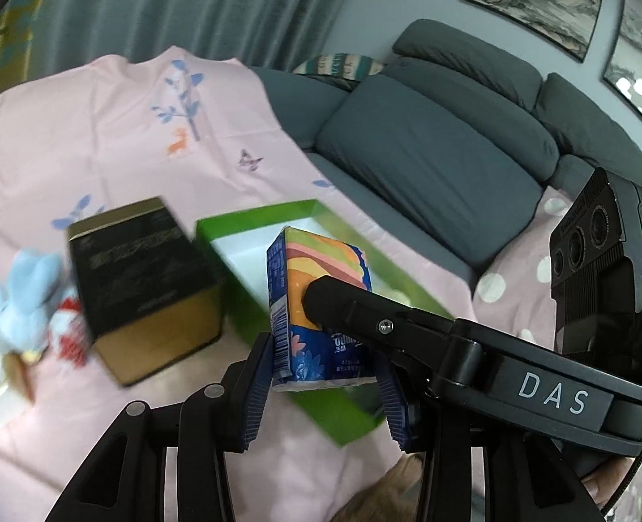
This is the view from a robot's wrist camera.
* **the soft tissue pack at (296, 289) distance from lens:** 0.11m
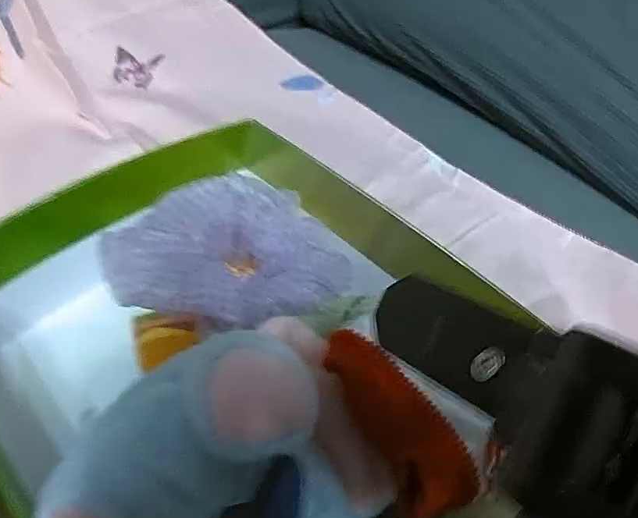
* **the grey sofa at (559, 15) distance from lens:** 0.47m
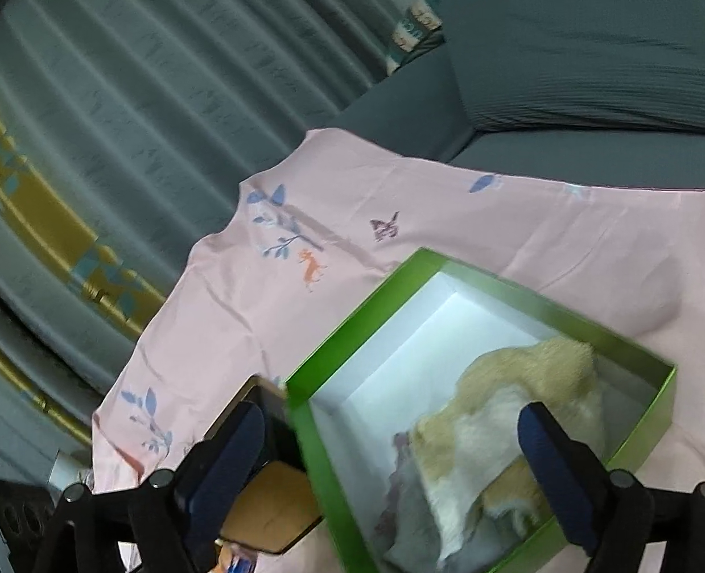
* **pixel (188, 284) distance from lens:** 0.72m
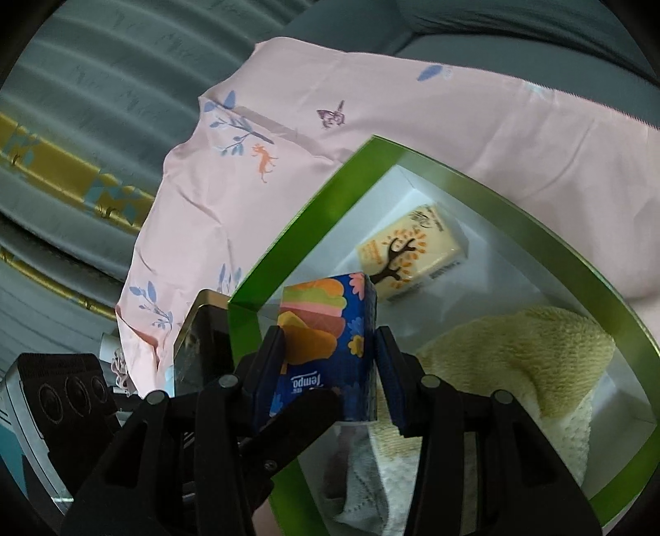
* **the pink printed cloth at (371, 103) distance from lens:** 0.31m
